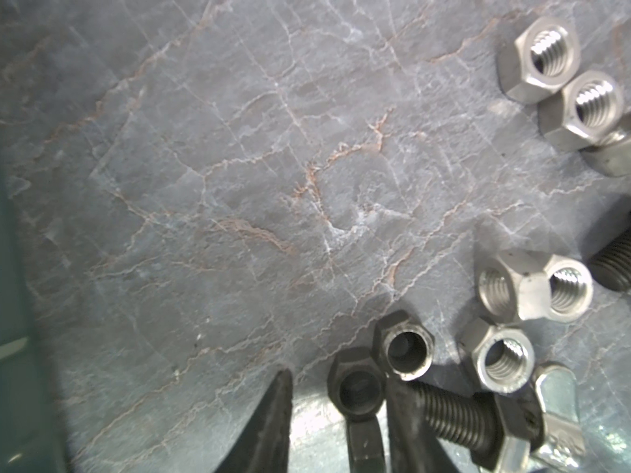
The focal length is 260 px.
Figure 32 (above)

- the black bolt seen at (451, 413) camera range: 92 millimeters
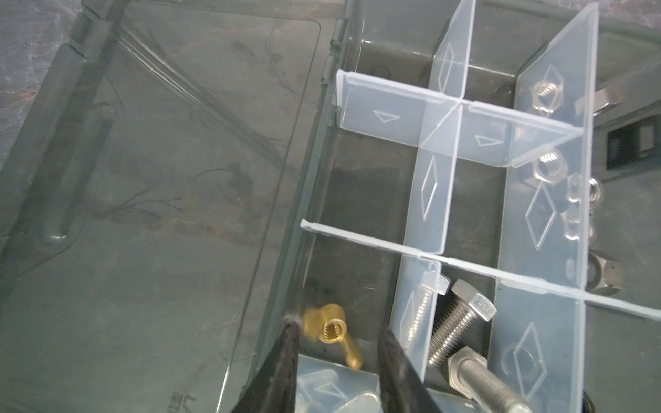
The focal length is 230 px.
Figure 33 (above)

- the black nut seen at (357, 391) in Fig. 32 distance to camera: 97 millimeters
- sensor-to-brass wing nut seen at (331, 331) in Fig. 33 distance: 137 millimeters
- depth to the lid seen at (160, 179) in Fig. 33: 158 millimeters
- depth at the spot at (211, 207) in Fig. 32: 100 millimeters
